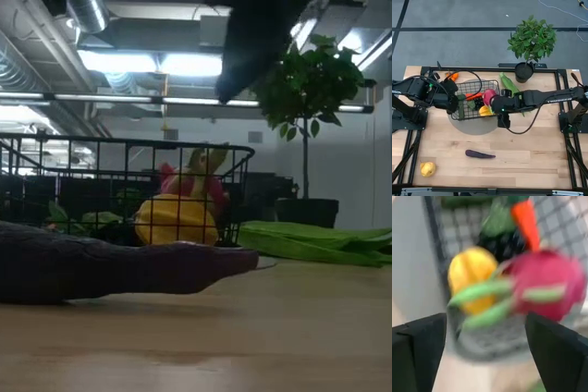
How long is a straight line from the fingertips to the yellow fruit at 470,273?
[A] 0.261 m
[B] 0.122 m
B

